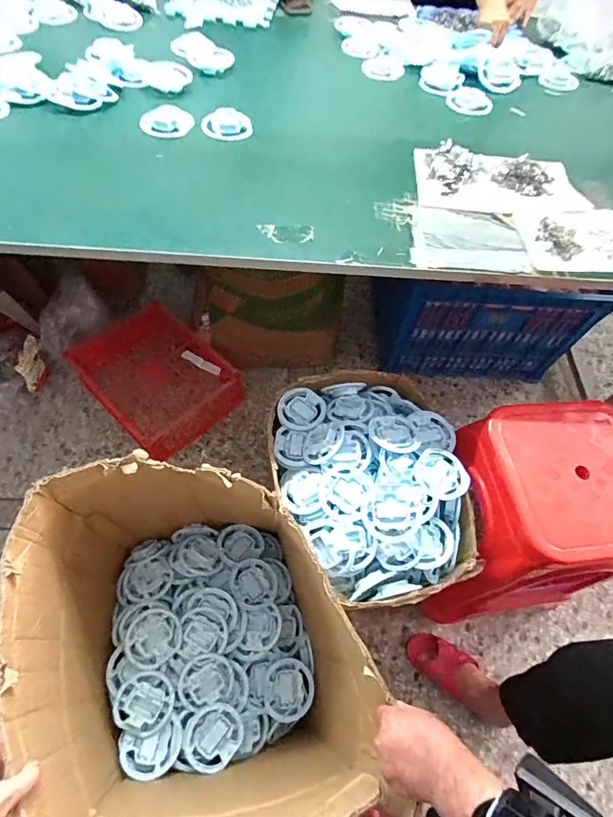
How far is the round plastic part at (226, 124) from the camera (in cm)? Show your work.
Endpoints: (200, 125), (252, 125)
True size ≈ 11.2 cm
Size in pixels = 252 − 200 = 52 px
Focal length ≈ 420 px
Depth = focal length × true size / size in pixels = 420 × 11.2 / 52 = 90.5 cm
